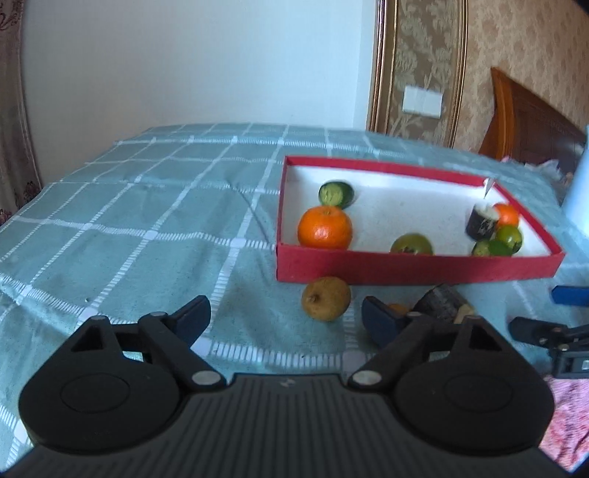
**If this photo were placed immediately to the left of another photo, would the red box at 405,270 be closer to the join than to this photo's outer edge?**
yes

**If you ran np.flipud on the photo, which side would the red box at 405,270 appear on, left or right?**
right

